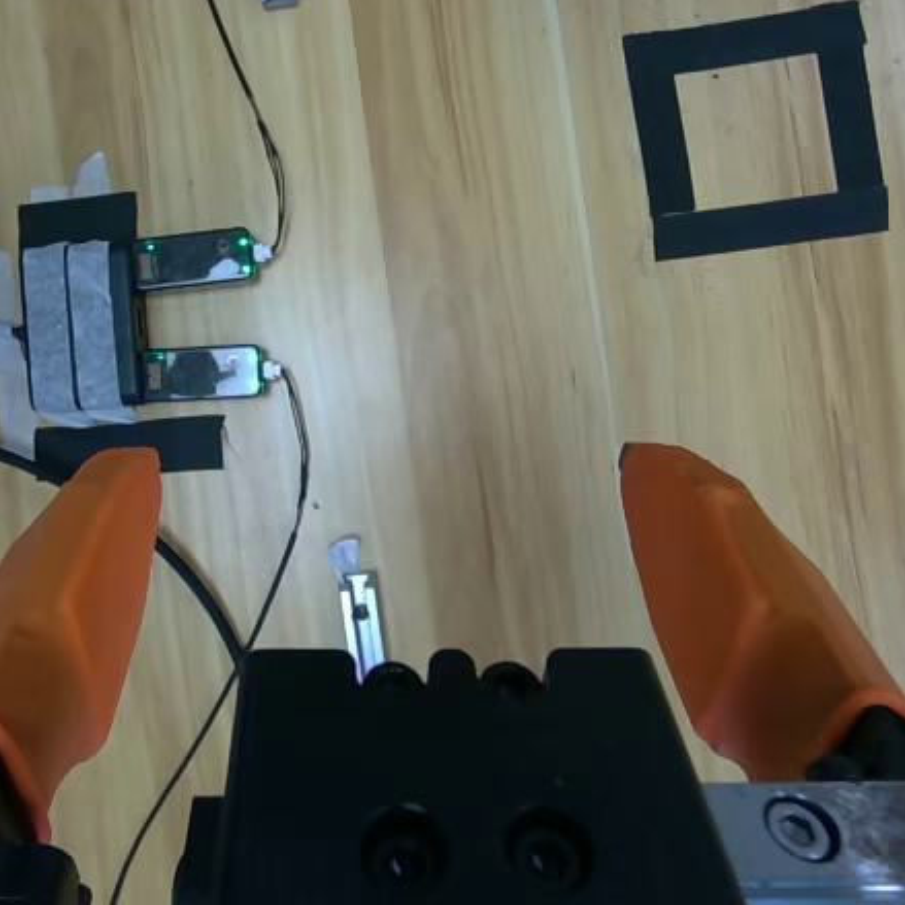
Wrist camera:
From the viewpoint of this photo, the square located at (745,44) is 35.4 cm away.
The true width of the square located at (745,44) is 10.3 cm.
